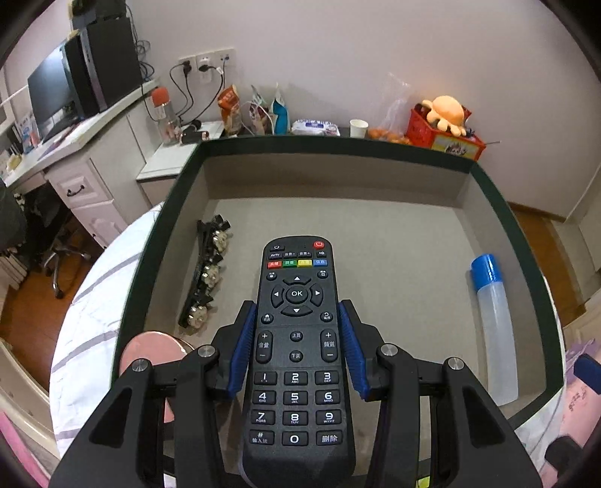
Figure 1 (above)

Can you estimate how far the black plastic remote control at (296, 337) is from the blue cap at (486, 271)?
0.161 m
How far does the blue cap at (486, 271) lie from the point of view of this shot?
0.139 m
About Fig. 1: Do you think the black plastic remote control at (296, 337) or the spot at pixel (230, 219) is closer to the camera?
the black plastic remote control at (296, 337)
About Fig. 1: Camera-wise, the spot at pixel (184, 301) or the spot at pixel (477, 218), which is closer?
the spot at pixel (184, 301)
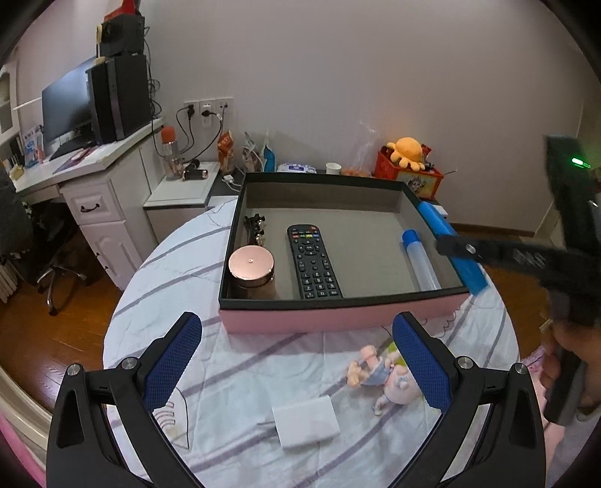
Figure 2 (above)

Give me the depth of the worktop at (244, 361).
0.198 m
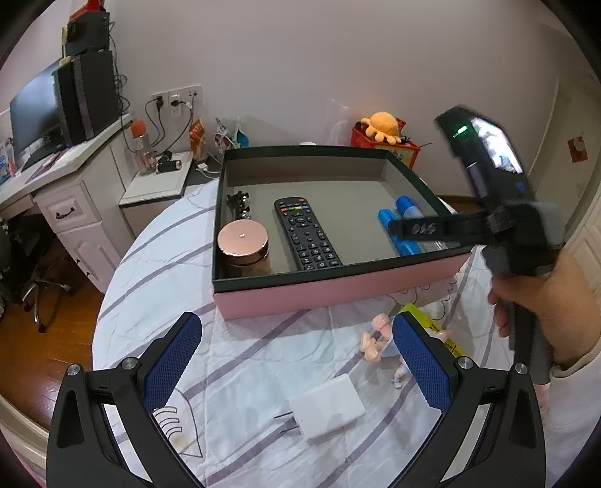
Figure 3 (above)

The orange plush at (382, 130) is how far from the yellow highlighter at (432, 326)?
1.035 m
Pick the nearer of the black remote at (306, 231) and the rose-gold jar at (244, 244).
the rose-gold jar
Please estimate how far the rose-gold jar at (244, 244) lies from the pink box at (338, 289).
0.089 m
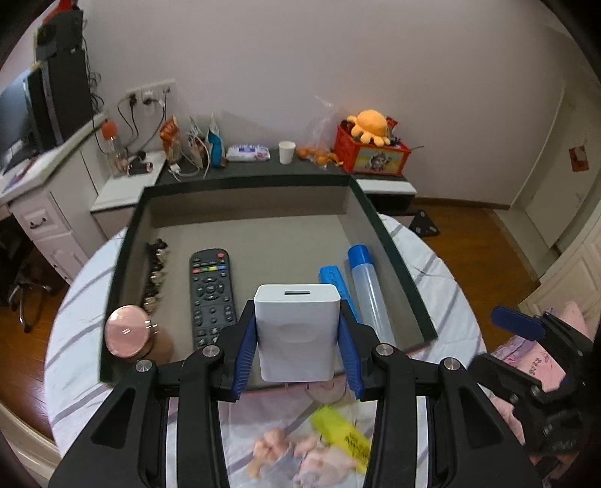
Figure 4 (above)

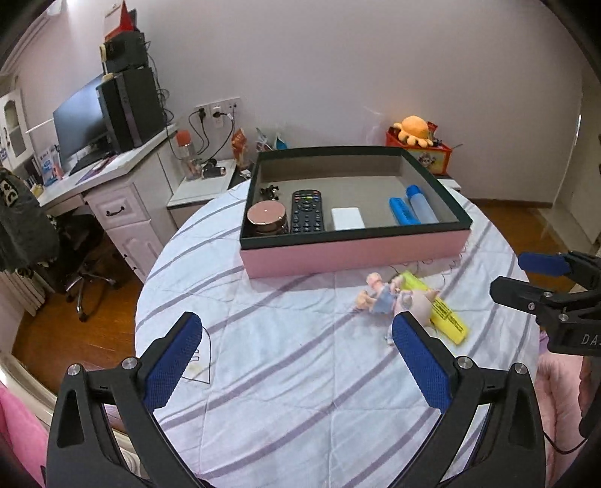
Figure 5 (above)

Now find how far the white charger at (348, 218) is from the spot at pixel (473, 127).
1.530 m
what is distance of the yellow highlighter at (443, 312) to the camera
0.195 m
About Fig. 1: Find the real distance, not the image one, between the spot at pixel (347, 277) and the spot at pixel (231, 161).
0.139 m
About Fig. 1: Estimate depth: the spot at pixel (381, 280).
0.162 m
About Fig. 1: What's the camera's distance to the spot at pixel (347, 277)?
0.164 m
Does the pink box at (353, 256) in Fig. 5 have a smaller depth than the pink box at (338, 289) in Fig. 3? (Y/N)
N
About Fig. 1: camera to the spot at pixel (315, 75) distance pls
0.740 m
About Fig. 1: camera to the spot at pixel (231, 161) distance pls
0.192 m
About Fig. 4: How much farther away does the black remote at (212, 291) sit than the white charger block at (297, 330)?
0.107 m
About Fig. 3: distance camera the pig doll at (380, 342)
0.174 m
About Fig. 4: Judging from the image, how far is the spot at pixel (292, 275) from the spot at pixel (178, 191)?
0.176 m
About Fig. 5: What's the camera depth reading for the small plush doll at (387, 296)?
0.200 m
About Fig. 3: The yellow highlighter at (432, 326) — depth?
0.190 m
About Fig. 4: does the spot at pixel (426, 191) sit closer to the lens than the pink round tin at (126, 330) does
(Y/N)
N
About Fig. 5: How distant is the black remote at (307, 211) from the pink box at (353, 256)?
0.102 m
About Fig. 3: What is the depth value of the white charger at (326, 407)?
0.136 m
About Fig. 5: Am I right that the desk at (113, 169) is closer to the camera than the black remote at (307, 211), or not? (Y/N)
N
